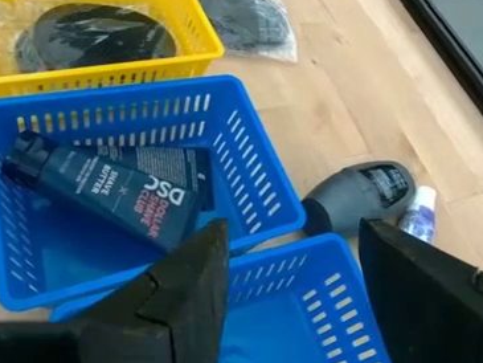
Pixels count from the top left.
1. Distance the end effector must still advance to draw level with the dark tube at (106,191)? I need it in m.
About 0.107 m.
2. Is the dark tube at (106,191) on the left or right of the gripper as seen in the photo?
Left.
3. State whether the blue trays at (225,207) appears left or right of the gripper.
Left.
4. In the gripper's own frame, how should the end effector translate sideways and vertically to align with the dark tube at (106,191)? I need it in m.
Left 0.086 m and down 0.036 m.
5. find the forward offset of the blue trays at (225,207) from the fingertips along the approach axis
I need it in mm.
About 164 mm.
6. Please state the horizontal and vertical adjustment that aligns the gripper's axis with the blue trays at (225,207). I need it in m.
Left 0.029 m and down 0.074 m.
